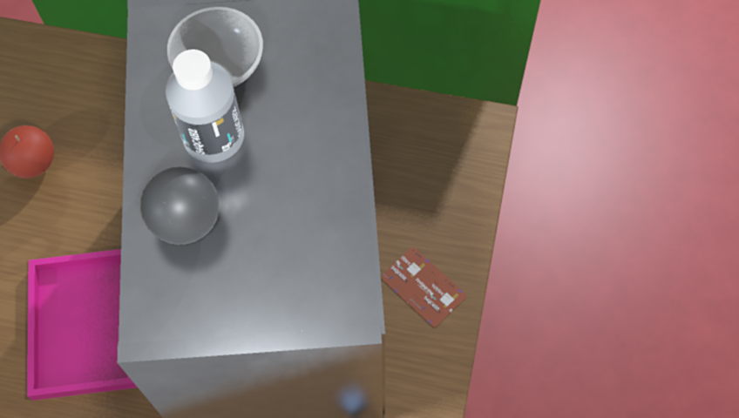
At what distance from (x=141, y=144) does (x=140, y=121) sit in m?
0.024

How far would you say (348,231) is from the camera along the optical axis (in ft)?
2.995

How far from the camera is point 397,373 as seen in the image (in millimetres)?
1150

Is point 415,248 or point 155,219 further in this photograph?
point 415,248

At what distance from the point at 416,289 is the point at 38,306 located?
0.426 m

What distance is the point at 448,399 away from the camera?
1137 millimetres

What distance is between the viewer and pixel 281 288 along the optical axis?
0.892 metres

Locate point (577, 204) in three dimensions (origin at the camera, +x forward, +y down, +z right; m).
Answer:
(2.199, -0.010, 0.435)

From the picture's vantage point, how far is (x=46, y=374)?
1152mm

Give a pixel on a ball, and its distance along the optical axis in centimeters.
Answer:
[179, 205], 85.6 centimeters

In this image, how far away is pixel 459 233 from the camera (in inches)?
47.93

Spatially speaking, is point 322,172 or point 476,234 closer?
point 322,172

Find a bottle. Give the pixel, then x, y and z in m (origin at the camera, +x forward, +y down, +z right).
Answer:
[204,107], at (0.864, -0.083, -0.136)

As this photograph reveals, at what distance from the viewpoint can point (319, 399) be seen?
3.356ft

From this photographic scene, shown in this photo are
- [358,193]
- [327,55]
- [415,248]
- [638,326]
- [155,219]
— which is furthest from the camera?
[638,326]

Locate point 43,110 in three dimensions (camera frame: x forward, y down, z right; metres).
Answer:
(1.293, -0.122, -0.402)

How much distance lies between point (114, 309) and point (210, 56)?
13.85 inches

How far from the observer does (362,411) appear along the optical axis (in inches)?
42.54

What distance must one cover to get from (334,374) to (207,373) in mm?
113
